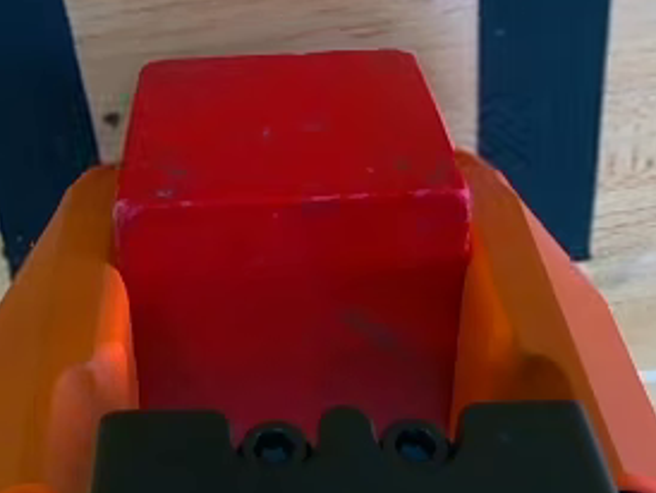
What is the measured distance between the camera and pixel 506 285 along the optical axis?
10.9 centimetres

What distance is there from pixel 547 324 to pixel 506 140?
59mm

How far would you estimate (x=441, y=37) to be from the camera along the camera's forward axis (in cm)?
14.5

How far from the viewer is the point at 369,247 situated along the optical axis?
111mm

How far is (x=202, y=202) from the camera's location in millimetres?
106

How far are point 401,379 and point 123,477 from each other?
0.053 meters

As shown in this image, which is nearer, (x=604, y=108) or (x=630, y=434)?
(x=630, y=434)

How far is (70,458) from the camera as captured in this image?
91mm

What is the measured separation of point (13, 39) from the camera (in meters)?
0.139

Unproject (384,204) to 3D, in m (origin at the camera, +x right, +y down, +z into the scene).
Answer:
(0.006, -0.005, 0.109)

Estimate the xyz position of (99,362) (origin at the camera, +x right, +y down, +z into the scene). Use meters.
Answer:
(-0.024, 0.012, 0.098)

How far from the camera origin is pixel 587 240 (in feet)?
0.557

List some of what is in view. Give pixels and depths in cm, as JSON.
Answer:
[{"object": "red cube", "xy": [288, 204], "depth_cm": 10.7}]

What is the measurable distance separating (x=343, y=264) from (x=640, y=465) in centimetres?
3.8

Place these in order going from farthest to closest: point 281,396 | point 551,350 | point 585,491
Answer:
point 281,396, point 551,350, point 585,491

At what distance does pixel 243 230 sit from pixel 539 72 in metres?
0.065

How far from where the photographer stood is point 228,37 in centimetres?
14.2

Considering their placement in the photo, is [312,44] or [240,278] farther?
[312,44]
